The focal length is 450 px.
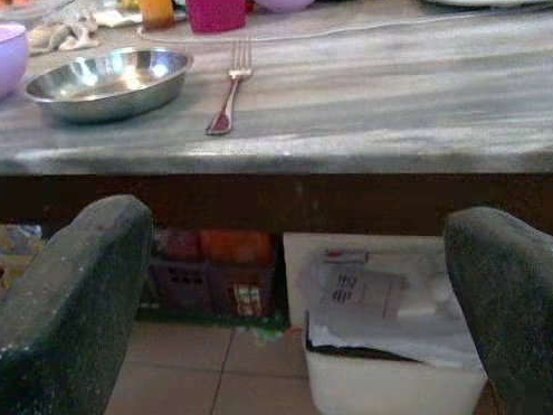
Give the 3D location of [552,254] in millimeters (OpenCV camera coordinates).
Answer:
(44, 7, 74)

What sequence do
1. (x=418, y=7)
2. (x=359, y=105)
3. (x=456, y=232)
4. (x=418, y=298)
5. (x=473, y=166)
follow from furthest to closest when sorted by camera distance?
(x=418, y=298), (x=418, y=7), (x=359, y=105), (x=473, y=166), (x=456, y=232)

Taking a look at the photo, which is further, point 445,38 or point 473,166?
point 445,38

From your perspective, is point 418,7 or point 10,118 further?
point 418,7

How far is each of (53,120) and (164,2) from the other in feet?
1.222

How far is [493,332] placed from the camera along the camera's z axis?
85 millimetres

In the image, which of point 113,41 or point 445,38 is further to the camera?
point 113,41

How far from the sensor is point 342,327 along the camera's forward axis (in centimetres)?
75.8

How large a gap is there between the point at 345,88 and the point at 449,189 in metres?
0.136

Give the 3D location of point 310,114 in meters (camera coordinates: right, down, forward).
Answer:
(0.026, -0.074, 0.362)

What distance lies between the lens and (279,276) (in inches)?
41.93

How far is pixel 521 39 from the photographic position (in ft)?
1.566

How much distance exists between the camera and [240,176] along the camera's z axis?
1.136 feet

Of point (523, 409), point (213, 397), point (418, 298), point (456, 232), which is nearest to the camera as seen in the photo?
point (523, 409)

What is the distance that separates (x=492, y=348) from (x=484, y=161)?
0.234m

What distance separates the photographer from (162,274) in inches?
41.62

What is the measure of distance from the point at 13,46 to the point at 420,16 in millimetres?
495

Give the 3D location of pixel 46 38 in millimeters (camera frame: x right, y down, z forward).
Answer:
(-341, -250, 651)

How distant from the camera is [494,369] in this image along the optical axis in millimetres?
86

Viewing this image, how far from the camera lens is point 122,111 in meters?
0.373

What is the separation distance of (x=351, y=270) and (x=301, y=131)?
0.557 m

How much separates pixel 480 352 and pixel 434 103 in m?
0.300

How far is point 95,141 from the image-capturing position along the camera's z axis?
353 mm
